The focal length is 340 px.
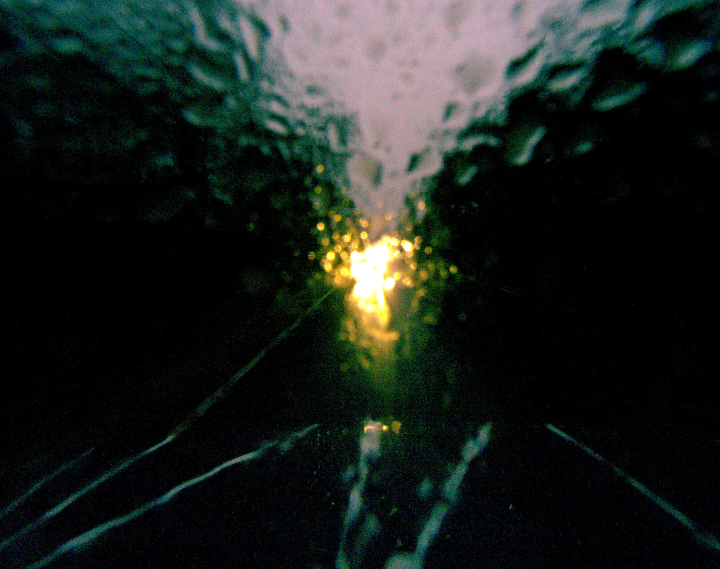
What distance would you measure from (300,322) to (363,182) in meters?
29.9

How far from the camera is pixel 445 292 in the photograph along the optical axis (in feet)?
42.4

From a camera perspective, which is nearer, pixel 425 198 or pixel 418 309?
pixel 418 309

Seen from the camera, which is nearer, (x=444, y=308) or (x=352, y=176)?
(x=444, y=308)

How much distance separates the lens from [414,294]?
12179 mm

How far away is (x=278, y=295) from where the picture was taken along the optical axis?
9.66 m

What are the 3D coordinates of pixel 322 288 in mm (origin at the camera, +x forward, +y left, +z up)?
(15980, 1757, -168)

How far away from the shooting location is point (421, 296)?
38.6ft

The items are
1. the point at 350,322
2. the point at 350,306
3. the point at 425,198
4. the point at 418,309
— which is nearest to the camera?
the point at 350,322

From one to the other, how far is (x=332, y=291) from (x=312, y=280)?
14.6 ft

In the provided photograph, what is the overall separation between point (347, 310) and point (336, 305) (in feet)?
2.76

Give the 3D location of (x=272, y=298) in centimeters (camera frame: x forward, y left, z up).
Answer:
(949, 239, -38)

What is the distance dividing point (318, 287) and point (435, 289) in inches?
230

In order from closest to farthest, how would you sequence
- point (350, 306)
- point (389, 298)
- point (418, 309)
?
point (418, 309) → point (350, 306) → point (389, 298)

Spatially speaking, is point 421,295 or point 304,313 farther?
point 421,295

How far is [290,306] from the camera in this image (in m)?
11.2

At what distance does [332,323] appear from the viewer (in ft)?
26.6

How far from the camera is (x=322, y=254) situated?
5606 centimetres

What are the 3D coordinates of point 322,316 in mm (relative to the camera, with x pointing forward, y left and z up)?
(8897, 955, -806)

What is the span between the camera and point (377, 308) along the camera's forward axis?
9.45 meters

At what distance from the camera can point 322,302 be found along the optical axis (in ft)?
37.3

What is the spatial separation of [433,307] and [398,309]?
1.05m

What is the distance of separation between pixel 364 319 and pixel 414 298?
3629 mm
